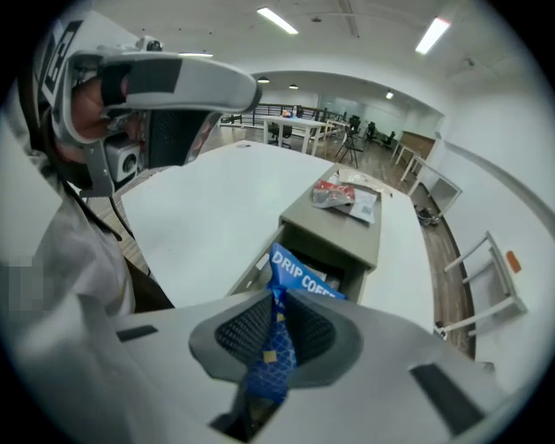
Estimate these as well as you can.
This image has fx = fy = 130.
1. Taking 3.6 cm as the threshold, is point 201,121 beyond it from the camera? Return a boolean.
true
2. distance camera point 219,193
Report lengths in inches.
11.4 in
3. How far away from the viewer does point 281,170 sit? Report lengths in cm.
38.2 cm
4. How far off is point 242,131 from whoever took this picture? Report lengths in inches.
161.1 in
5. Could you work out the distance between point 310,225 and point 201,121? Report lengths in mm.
135 mm
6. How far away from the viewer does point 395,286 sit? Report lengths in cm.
15.4 cm
